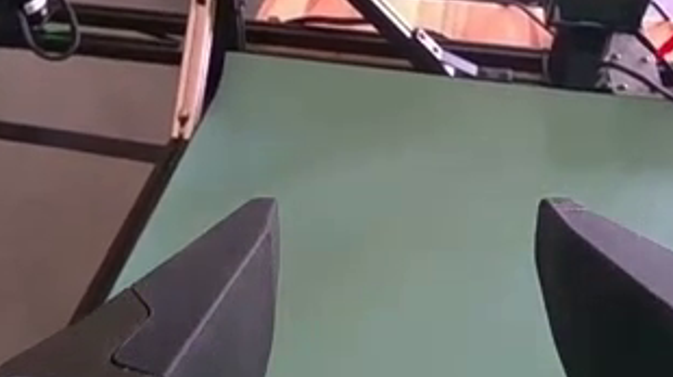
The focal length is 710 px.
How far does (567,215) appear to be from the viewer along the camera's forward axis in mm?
98

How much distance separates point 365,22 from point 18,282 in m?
1.241

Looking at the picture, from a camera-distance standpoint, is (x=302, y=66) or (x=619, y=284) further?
(x=302, y=66)

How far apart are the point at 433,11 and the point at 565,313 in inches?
30.99

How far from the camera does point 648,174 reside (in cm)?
63.7

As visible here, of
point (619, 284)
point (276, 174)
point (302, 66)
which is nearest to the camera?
point (619, 284)

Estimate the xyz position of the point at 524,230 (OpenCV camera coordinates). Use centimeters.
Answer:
(15.8, 3.5, 59.4)

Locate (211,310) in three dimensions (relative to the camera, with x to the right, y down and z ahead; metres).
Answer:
(-0.012, 0.012, 0.070)

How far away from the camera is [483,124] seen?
69.0 cm

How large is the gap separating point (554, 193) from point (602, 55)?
0.534ft

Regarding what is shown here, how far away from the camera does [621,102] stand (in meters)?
0.712

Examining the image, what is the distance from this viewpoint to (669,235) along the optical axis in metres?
0.586

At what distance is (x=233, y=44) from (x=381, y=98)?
16.7 centimetres

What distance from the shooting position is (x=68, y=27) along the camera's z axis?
2.606ft

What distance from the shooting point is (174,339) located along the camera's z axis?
0.065 metres

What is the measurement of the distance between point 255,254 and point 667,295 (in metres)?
0.046

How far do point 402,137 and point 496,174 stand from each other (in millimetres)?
97

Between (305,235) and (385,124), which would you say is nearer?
(305,235)

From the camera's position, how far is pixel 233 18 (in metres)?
0.710

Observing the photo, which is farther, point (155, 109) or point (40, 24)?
point (155, 109)

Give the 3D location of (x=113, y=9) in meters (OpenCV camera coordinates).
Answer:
(-0.261, -0.211, 0.817)

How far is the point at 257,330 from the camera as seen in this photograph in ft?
0.290

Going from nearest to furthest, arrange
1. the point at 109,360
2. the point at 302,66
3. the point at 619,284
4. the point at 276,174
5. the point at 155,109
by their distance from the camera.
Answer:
1. the point at 109,360
2. the point at 619,284
3. the point at 276,174
4. the point at 302,66
5. the point at 155,109
